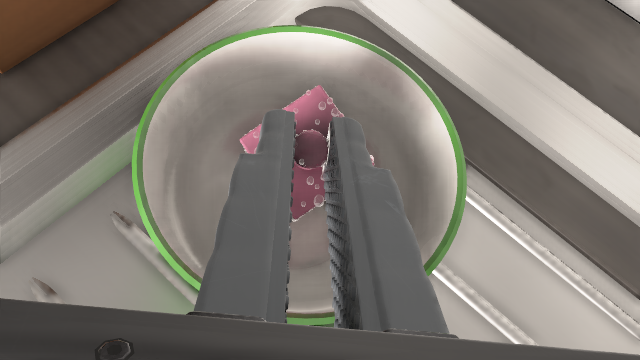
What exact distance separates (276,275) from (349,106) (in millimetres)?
172

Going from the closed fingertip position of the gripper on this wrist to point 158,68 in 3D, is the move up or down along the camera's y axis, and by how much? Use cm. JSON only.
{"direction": "up", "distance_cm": 4.6}

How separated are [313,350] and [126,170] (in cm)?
22.2

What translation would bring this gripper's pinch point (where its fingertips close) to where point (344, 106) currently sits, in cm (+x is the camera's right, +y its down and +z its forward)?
(1.6, -2.2, 6.3)

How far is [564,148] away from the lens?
30.4cm

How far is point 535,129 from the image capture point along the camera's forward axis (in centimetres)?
30.7

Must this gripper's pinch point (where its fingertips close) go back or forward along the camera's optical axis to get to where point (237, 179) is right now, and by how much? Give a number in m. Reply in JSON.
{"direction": "back", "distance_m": 0.065}

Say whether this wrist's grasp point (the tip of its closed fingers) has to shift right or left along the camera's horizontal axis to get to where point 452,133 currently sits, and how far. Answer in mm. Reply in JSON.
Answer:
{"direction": "right", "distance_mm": 59}

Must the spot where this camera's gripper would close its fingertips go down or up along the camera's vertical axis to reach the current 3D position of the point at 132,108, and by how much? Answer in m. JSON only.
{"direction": "up", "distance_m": 0.023}

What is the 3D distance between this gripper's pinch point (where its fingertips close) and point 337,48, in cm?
6.2

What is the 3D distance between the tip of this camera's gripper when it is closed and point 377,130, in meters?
0.069

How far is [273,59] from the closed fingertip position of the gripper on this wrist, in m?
0.063

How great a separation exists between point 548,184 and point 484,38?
0.320 ft

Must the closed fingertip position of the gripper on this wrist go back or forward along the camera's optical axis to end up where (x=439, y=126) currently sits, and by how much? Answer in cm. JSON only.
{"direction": "forward", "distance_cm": 2.6}

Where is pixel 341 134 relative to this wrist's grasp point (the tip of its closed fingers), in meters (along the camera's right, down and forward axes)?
(0.011, -0.002, -0.022)

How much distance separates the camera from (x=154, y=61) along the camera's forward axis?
294 millimetres

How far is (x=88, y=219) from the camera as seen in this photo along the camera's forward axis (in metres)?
0.260

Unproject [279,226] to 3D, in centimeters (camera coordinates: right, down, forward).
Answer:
(-0.9, 1.1, 12.5)

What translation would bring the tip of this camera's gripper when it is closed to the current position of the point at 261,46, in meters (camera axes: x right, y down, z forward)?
(-0.022, -0.046, 0.036)

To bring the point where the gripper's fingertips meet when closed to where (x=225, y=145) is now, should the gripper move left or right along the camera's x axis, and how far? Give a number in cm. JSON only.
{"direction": "left", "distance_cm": 4.2}
